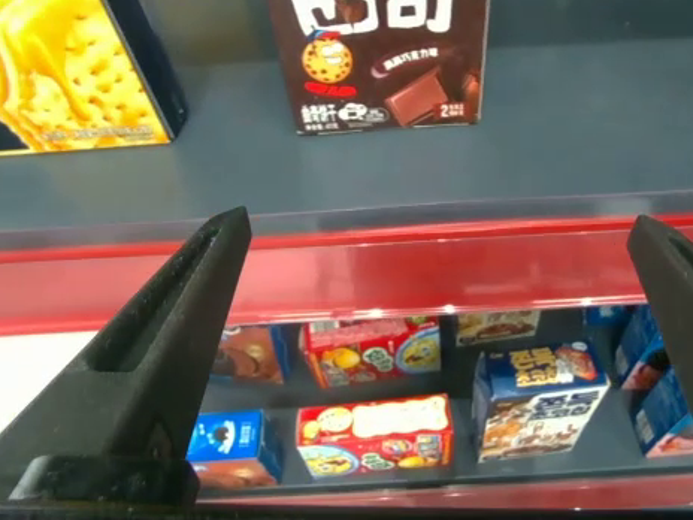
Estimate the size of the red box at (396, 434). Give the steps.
Physical size: about 15.6 cm
Edge pixels: (297, 444), (452, 429)
Size in the image = sqrt((452 - 297)^2 + (444 - 429)^2) = 156 px
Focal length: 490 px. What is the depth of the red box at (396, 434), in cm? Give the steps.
Distance from the camera = focal length * physical size / size in the image = 490 * 15.6 / 156 = 49.0 cm
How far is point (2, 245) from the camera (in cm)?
21.5
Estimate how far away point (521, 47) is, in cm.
29.9
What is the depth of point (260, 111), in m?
0.264
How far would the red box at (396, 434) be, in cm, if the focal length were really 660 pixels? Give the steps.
Distance from the camera = focal length * physical size / size in the image = 660 * 15.6 / 156 = 66.0 cm
